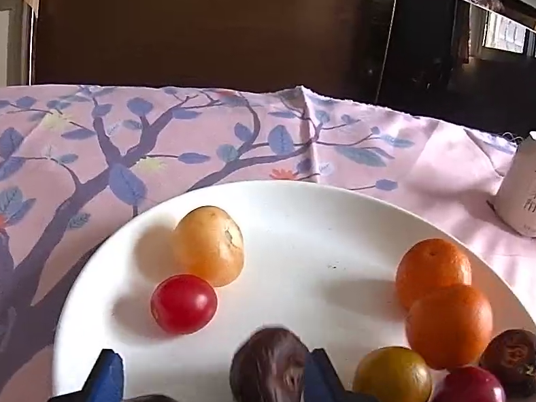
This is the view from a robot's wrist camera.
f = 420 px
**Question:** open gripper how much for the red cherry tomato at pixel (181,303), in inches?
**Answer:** Approximately 1.2in.

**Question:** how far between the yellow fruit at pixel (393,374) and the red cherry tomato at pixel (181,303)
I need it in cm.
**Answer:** Approximately 9.9cm.

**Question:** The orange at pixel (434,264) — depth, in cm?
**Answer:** Approximately 20.8cm.

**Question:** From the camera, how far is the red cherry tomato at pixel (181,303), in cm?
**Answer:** Approximately 19.1cm.

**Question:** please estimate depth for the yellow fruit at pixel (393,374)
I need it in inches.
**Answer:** Approximately 6.1in.

